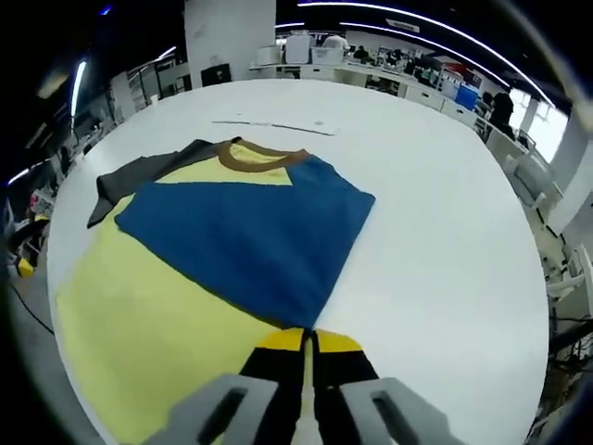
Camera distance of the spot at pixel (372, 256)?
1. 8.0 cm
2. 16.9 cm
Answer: 2
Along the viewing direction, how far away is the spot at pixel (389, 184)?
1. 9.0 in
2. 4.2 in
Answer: 1
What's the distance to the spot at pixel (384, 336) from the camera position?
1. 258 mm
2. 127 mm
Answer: 2
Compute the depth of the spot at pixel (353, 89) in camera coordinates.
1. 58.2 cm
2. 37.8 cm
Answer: 1
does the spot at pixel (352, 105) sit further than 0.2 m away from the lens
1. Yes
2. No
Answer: 1
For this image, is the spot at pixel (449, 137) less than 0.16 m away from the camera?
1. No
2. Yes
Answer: 1
